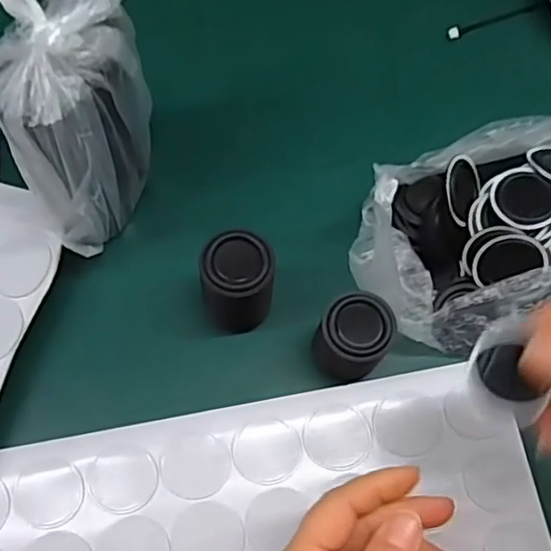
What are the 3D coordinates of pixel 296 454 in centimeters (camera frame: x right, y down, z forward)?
(1.2, 10.3, 33.0)

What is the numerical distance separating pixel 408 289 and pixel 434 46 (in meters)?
0.19

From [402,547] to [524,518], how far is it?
0.13 metres

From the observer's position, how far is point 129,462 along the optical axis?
0.32m

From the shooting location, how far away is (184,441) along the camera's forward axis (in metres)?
0.33

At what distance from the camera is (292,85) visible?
0.45m

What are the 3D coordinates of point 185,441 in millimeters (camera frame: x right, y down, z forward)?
(-51, 97, 332)

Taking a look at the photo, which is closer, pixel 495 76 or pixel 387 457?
pixel 387 457

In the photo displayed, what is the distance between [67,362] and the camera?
34.1 centimetres

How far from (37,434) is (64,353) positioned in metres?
0.05

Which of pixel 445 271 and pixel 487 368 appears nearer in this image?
pixel 487 368

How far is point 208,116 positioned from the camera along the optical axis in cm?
41.4

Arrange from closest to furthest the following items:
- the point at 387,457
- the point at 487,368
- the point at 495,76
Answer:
the point at 487,368, the point at 387,457, the point at 495,76

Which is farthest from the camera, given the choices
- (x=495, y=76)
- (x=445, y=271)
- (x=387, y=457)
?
(x=495, y=76)

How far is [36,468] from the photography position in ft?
1.05

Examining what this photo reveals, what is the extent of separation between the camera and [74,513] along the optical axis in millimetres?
310

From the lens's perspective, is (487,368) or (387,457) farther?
(387,457)

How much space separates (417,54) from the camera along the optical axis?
458mm

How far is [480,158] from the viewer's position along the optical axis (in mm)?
386

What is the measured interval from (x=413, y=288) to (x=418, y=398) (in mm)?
64

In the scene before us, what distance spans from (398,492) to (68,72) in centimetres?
23.9

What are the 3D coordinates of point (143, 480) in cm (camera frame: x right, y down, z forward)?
(-7.4, 11.7, 32.1)

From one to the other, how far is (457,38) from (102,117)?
0.26m
